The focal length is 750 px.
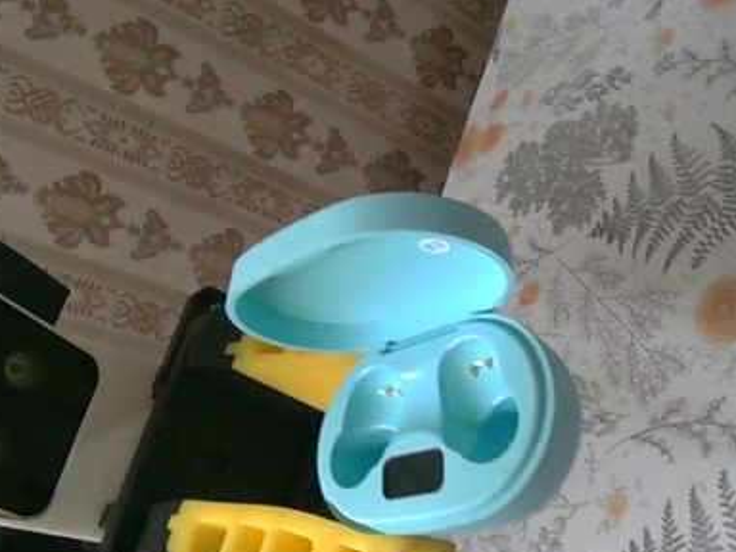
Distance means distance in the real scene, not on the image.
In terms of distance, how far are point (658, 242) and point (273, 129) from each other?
0.40 m

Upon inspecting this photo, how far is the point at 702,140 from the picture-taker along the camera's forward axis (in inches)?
18.59

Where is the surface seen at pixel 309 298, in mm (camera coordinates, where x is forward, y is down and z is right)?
(147, 4, -11)

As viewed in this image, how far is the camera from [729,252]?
42.4 cm

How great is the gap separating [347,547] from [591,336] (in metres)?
0.39

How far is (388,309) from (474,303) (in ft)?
0.06

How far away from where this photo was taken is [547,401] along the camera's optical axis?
0.12m

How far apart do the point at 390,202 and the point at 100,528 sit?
0.13m

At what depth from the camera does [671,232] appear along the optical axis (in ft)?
1.53

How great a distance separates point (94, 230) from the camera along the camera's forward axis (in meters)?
0.68

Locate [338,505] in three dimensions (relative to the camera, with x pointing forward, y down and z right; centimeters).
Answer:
(14.7, 4.6, -0.6)

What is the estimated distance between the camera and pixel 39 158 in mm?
655

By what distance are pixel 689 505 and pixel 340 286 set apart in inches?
12.92

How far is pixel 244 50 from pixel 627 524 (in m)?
0.54

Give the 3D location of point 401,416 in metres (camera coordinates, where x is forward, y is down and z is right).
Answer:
(0.150, 0.029, 0.007)

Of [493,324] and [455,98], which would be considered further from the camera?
[455,98]

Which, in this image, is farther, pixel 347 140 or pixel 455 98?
pixel 455 98

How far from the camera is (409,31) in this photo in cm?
79.5

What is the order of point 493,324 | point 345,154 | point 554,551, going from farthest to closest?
point 345,154, point 554,551, point 493,324

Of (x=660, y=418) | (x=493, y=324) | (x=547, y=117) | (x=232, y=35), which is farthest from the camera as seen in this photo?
(x=232, y=35)

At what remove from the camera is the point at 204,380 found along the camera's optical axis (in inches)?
7.96

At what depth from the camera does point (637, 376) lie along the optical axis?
0.45 meters

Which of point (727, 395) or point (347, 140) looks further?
point (347, 140)
